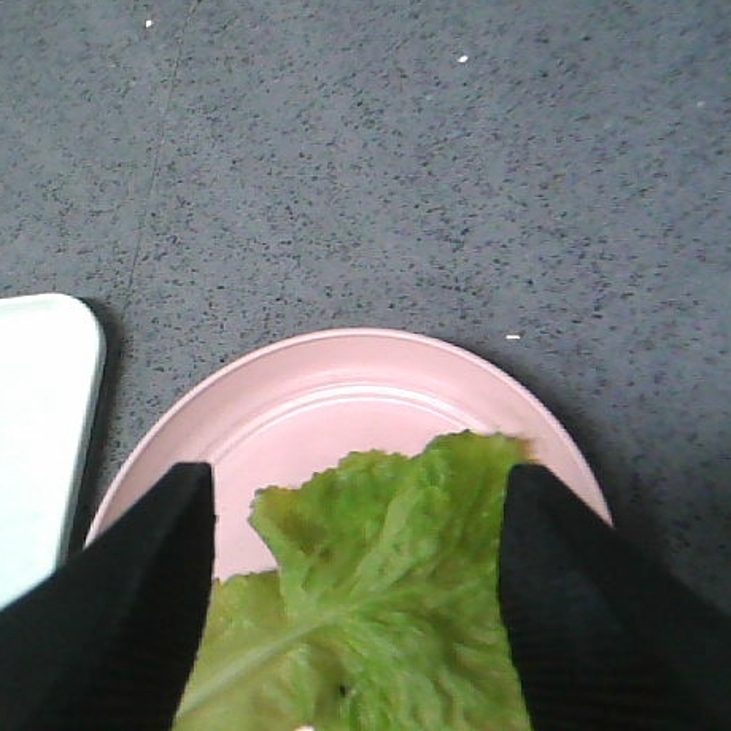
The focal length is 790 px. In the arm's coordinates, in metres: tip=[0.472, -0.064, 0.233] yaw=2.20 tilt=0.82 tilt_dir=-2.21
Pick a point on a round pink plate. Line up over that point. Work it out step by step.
Round pink plate: pixel (310, 398)
Spot straight below the gripper: (492, 596)
Offset right in the image ≈ -0.069 m
Offset up in the image ≈ 0.076 m
Image right, in the arm's axes = (cos(yaw), sin(yaw)) = (cos(2.20), sin(2.20)) = (-0.589, 0.808)
Image up, in the arm's axes = (-sin(yaw), cos(yaw)) = (-0.808, -0.589)
Move = offset right × image right + offset up × image up = -0.069 × (-0.589, 0.808) + 0.076 × (-0.808, -0.589) = (-0.021, -0.101) m
Goal = tip + move = (0.472, -0.064) + (-0.021, -0.101) = (0.451, -0.165) m
Distance to move = √((-0.021)² + (-0.101)²) = 0.103 m
Lined up before the move (within 0.02 m)? 0.103 ≥ 0.02, so no
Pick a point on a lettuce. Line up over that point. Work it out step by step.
Lettuce: pixel (374, 631)
Spot straight below the gripper: (492, 596)
Offset right in the image ≈ -0.038 m
Offset up in the image ≈ -0.010 m
Image right, in the arm's axes = (cos(yaw), sin(yaw)) = (cos(2.20), sin(2.20)) = (-0.589, 0.808)
Image up, in the arm's axes = (-sin(yaw), cos(yaw)) = (-0.808, -0.589)
Move = offset right × image right + offset up × image up = -0.038 × (-0.589, 0.808) + (-0.010) × (-0.808, -0.589) = (0.030, -0.025) m
Goal = tip + move = (0.472, -0.064) + (0.030, -0.025) = (0.502, -0.089) m
Distance to move = √(0.030² + (-0.025)²) = 0.039 m
Lined up before the move (within 0.02 m)? 0.039 ≥ 0.02, so no
